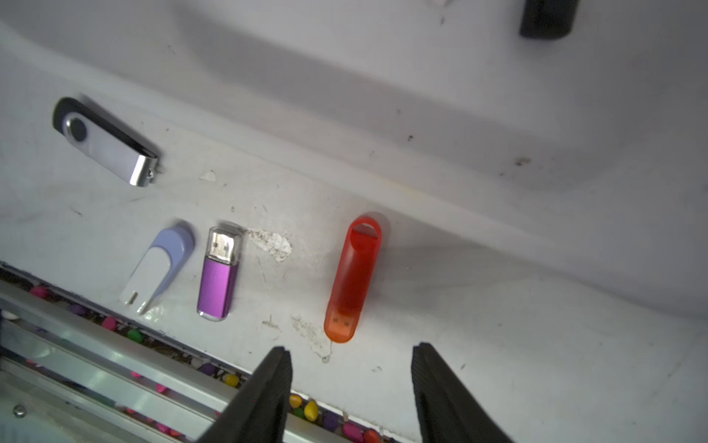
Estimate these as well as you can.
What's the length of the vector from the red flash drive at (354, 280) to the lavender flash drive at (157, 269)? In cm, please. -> 11.1 centimetres or so.
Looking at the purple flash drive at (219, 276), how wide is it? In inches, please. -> I'd say 0.7 inches.
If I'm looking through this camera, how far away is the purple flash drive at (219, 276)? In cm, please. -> 13.6 centimetres.
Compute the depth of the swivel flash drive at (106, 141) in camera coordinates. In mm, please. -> That's 128 millimetres.
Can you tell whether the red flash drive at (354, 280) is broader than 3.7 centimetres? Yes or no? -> no
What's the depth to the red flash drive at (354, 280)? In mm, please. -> Roughly 124 millimetres.
